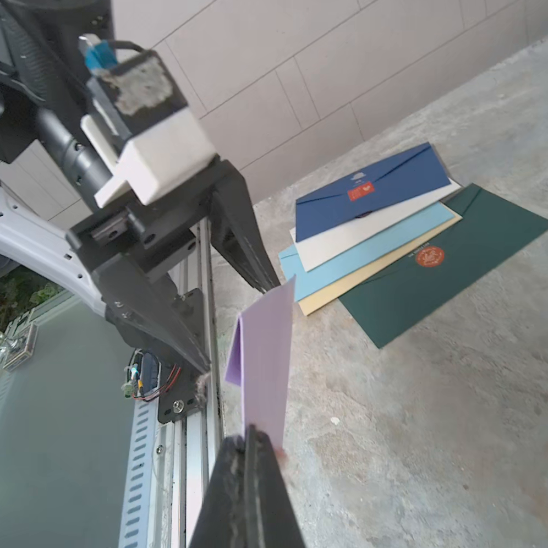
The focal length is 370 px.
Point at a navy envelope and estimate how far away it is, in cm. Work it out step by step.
Location: (410, 174)
Edges: (296, 217), (439, 162)
Apparent size = sqrt((439 - 296)**2 + (217 - 162)**2) = 153 px
Physical size ~ 22.5 cm
Depth = focal length * physical size / apparent size = 370 * 22.5 / 153 = 54.4 cm
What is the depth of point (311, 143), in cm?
74.1
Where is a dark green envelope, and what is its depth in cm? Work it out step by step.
Location: (410, 289)
Edges: (354, 317), (513, 204)
Apparent size = sqrt((513 - 354)**2 + (317 - 204)**2) = 195 px
Physical size ~ 22.3 cm
Depth = focal length * physical size / apparent size = 370 * 22.3 / 195 = 42.3 cm
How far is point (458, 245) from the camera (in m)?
0.43
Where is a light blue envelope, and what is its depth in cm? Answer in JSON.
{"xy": [314, 279], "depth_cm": 51.7}
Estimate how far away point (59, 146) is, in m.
0.25
